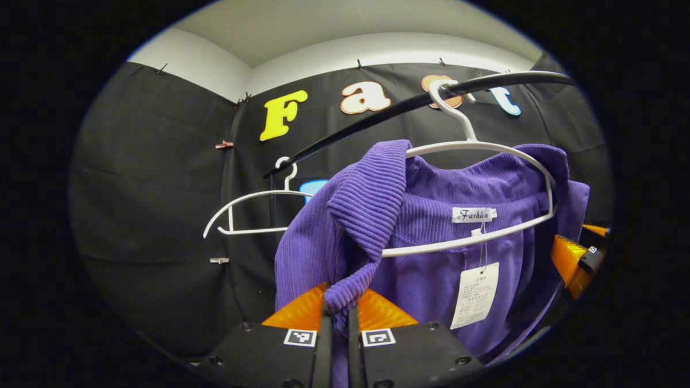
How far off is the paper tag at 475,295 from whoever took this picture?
about 12.7 centimetres

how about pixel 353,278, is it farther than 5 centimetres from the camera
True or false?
true

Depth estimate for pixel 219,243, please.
about 79.7 centimetres

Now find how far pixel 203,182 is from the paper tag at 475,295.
about 111.7 centimetres

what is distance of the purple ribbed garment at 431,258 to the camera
about 15.0 centimetres

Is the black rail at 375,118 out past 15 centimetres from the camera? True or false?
true

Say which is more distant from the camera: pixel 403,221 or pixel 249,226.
pixel 249,226

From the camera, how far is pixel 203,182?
about 76.6 centimetres

